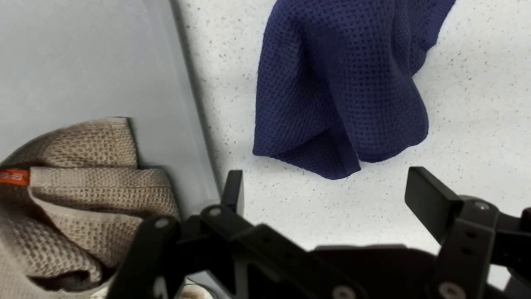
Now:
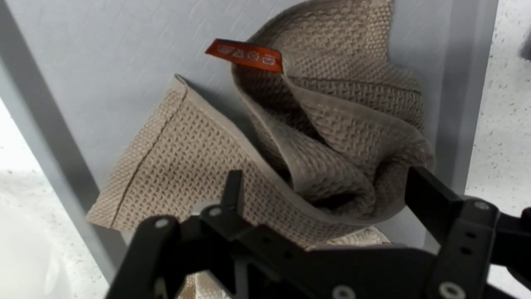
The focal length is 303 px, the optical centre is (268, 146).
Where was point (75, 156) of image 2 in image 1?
out of view
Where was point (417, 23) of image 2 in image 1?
[157, 135]
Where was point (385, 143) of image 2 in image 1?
[111, 231]
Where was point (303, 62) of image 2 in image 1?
[49, 175]
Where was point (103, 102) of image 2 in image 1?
out of view
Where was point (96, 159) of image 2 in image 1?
out of view
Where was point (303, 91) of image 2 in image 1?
[38, 201]
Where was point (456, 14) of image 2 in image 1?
[184, 130]
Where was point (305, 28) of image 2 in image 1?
[64, 143]
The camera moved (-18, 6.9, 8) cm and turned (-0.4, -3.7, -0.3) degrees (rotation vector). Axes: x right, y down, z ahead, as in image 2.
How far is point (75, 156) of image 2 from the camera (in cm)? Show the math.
Same point in image 1: out of view, so can't triangulate
Estimated depth ≈ 21.4 cm
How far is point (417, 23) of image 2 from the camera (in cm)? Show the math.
Same point in image 1: (157, 135)
Lens distortion: small
With the camera's turn undone = (157, 135) rotated by (0.4, 3.7, 0.3) degrees = (179, 133)
Disparity in x = 179 - 417 = -238 px
Pixels from centre = 179 - 268 = -89 px
Depth = (focal length · move right - pixels from centre · move ahead) / disparity = (303 · (-18) - (-89) · 8) / (-238) = (-5454 - (-712)) / (-238) = -4742 / (-238) = 19.9 cm
